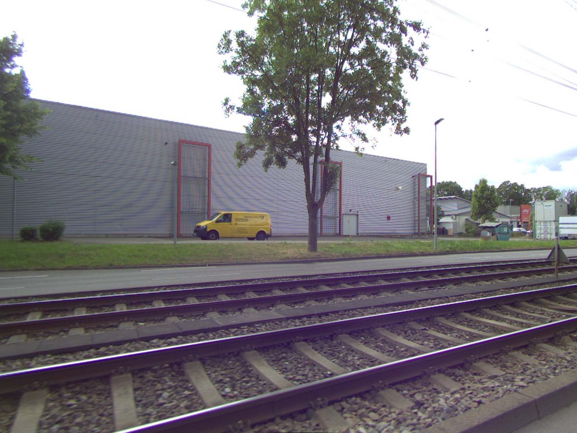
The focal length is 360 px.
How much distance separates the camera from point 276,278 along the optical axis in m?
9.12

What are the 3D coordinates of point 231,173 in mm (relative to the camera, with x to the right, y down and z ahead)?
(-5070, -3677, 31975)

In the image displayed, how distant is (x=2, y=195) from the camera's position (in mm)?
23853

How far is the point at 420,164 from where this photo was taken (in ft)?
150

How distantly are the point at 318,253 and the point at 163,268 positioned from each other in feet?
25.1

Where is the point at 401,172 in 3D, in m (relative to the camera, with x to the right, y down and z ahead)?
(14.13, -5.25, 43.76)

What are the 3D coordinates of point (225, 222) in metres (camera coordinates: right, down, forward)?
(-4.09, 0.37, 23.46)

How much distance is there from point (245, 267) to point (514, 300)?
9286 millimetres

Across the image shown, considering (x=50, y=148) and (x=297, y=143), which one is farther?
(x=50, y=148)

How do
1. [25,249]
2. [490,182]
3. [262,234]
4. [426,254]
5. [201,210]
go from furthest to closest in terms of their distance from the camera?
[490,182]
[201,210]
[262,234]
[426,254]
[25,249]

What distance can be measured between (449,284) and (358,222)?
104 feet

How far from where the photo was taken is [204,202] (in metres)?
30.6

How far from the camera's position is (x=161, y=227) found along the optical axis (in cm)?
2885

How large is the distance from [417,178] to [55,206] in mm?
37971

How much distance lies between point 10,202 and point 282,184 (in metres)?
20.7

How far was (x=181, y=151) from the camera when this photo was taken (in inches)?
1173

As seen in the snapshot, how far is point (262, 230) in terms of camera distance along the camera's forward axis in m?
24.8

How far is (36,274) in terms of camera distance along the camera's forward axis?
481 inches

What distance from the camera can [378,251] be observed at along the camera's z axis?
19700 mm

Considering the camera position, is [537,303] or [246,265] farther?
[246,265]

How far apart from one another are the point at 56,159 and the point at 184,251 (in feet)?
49.6

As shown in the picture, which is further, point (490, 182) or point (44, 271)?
point (490, 182)

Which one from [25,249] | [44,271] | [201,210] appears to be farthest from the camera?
[201,210]
